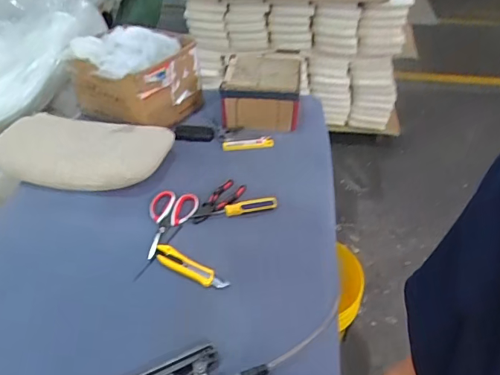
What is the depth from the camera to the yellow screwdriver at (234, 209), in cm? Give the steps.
Edge pixels: (192, 216), (277, 201)
Real size parallel to the image plane ≈ 19.0 cm
Apparent size = √((277 - 192)² + (216 - 201)²) = 86 px
Focal length ≈ 430 px
Depth = focal length × real size / apparent size = 430 × 19.0 / 86 = 95.0 cm
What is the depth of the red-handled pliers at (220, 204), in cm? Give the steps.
Edge pixels: (192, 222), (245, 185)
Real size parallel to the image plane ≈ 14.5 cm
Apparent size = √((245 - 192)² + (222 - 185)²) = 65 px
Depth = focal length × real size / apparent size = 430 × 14.5 / 65 = 95.9 cm
